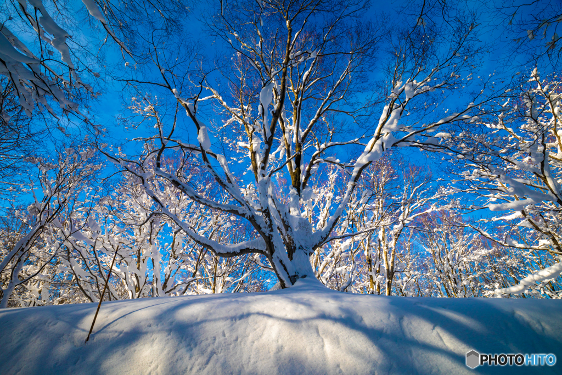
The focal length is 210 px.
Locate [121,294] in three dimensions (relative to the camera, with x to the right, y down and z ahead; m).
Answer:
(-7.80, 5.24, 10.47)

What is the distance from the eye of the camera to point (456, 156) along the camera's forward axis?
3.85 metres

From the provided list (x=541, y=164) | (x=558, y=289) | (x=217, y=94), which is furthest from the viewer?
(x=558, y=289)

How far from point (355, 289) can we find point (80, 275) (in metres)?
11.9

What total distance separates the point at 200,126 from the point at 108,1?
164 cm

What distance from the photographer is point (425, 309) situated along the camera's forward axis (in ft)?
4.38

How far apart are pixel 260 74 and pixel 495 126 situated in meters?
6.34

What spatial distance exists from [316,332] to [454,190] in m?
6.76

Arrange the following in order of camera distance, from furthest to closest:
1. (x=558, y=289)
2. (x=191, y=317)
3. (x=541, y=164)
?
(x=558, y=289)
(x=541, y=164)
(x=191, y=317)

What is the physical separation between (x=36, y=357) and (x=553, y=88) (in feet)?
26.3

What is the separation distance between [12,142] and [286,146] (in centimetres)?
516

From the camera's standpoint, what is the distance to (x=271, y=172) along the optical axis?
3516 millimetres

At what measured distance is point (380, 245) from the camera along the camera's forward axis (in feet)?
25.8

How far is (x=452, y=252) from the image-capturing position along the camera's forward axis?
10.2 m

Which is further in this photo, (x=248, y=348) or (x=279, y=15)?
(x=279, y=15)

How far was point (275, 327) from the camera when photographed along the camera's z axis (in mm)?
1269

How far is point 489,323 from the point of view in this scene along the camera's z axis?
1.21 m

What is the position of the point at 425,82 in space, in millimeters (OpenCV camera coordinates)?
(2711, -1973, 4027)

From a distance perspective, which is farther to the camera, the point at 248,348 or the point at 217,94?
the point at 217,94

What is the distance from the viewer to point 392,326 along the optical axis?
4.10ft

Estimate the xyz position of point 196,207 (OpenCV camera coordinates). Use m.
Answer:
(-3.06, 0.71, 7.72)

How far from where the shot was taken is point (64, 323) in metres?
1.31

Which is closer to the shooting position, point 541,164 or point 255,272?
point 541,164
